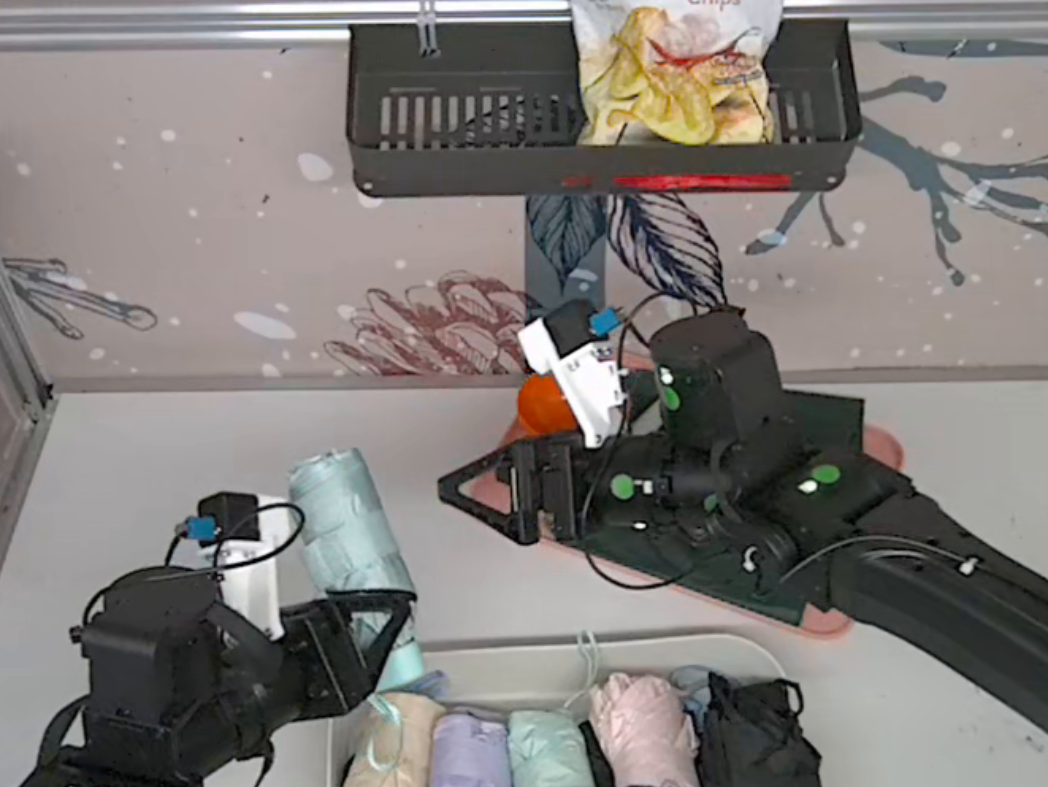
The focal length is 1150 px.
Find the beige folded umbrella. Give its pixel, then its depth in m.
(389, 775), 0.839 m
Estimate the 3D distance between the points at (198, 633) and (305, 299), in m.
0.67
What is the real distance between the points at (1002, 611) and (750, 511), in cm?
14.0
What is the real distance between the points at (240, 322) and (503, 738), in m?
0.59
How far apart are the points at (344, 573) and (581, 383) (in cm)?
19.5
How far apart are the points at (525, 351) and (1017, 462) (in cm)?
65.8
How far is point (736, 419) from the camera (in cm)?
63.0
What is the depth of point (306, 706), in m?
0.69
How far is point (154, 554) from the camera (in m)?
1.09
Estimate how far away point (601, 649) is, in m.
0.93
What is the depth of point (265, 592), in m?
0.69
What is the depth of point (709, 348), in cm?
63.8
